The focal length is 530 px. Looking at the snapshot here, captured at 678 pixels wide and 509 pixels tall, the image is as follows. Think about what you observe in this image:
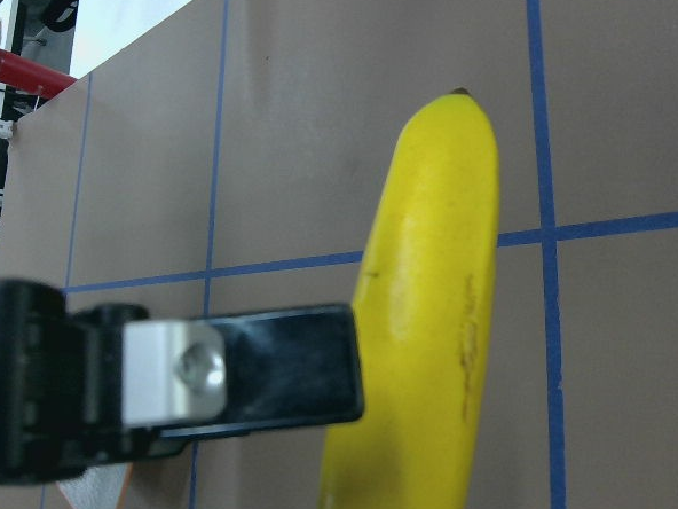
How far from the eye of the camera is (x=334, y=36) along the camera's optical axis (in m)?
0.547

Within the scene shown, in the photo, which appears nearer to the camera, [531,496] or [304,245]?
[531,496]

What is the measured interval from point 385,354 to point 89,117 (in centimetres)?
96.6

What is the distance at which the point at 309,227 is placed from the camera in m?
0.532

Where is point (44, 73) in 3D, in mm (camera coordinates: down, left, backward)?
(-381, 622, -1107)

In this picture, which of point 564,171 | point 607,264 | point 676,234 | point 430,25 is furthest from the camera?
point 430,25

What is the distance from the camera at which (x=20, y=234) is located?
3.575 ft

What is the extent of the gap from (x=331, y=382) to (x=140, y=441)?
0.033 m

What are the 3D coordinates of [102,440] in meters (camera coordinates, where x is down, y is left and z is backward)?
(0.030, 0.038, -0.084)

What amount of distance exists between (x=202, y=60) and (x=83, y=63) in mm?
740

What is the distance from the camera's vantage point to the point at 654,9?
350 mm

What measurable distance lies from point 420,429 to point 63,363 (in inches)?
3.05

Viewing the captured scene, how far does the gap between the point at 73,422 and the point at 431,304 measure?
0.081 m

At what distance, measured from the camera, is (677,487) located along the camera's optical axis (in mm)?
303

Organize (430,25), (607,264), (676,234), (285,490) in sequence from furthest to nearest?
(285,490) → (430,25) → (607,264) → (676,234)

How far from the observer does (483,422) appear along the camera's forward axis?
384 millimetres

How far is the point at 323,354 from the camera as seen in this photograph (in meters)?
0.087

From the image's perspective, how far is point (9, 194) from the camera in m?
1.173

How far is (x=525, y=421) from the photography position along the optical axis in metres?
0.364

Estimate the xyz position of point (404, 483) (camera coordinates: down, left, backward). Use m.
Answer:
(0.052, -0.015, -0.120)

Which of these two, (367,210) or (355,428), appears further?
(367,210)

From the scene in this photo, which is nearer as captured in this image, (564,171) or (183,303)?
(564,171)

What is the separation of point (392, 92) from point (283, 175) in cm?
15.1
